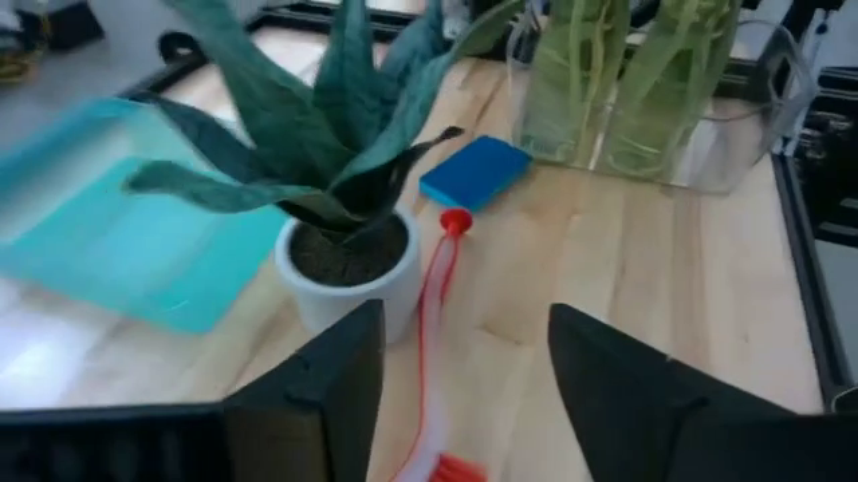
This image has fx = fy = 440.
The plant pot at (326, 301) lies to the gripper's left.
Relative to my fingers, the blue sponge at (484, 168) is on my right.
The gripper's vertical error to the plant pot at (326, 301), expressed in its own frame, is 0.067 metres down.
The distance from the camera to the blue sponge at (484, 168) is 0.428 metres.
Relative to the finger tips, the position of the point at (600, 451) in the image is lower.
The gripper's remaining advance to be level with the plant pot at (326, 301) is 0.139 metres.
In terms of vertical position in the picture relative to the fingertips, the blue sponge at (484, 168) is further up.
